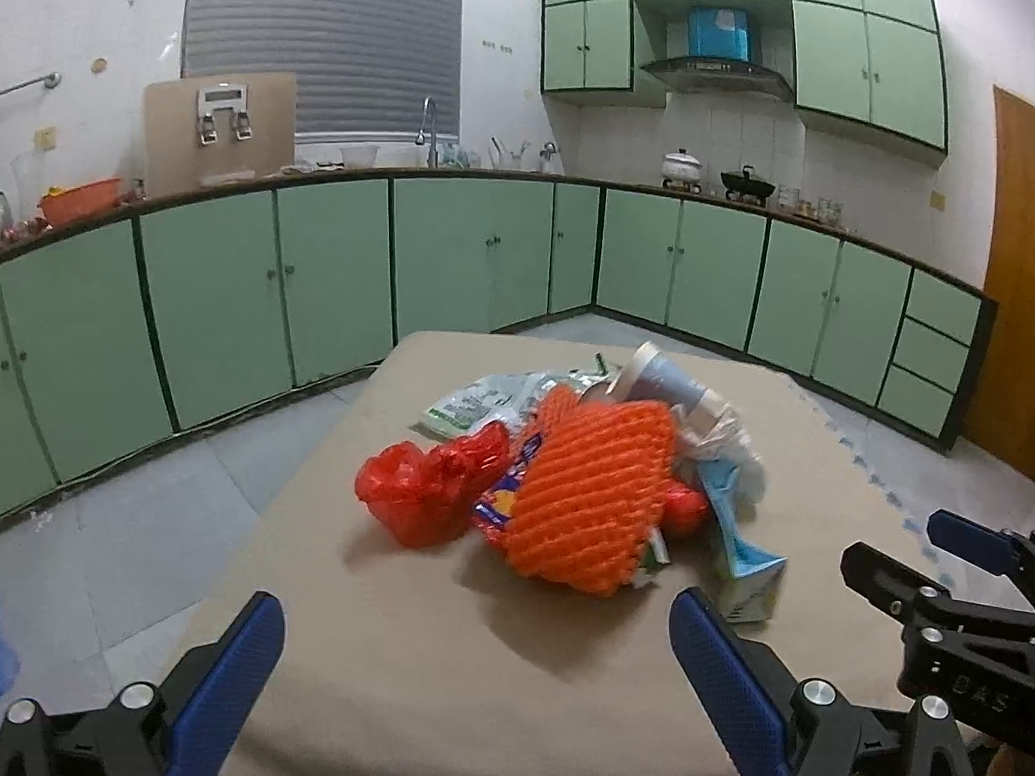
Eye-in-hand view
Q1. How much jaw opening does the orange bubble-textured sheet at pixel (587, 510) require? (Unit: cm)
A1. 7.2

